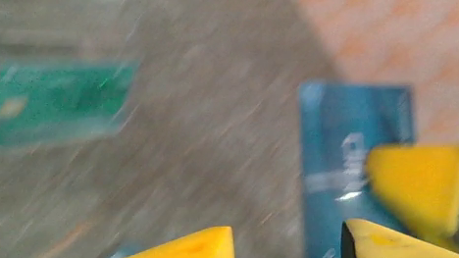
**After rotating the image 180 degrees, is the teal-green card near (41, 102) on the right or left of the blue card near (346, 120)?**
right

**If this photo were mirrored by mistake, on which side of the blue card near (346, 120) would the teal-green card near (41, 102) appear, right or left?**
right

**Moving the blue card near (346, 120) and the teal-green card near (41, 102) only sideways so that one eclipses the other as seen from the camera, which gets eclipsed, the blue card near (346, 120) or the teal-green card near (41, 102)?**
the teal-green card

**If the two were slid sideways, each keeping its distance from the camera, until they overlapped in the picture, which of the blue card near (346, 120) or the teal-green card near (41, 102) would be partly hidden?**
the teal-green card

